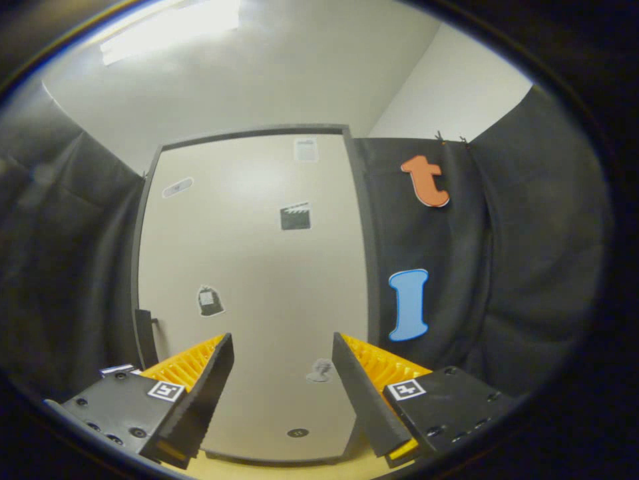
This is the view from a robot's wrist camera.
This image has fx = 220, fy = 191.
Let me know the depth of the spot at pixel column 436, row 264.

704 mm

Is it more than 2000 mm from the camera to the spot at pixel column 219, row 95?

no

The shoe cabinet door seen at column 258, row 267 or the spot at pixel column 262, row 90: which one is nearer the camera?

the shoe cabinet door seen at column 258, row 267

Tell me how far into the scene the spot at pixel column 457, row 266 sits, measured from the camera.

678 mm

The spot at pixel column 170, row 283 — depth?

264 mm

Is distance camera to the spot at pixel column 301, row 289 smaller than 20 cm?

no

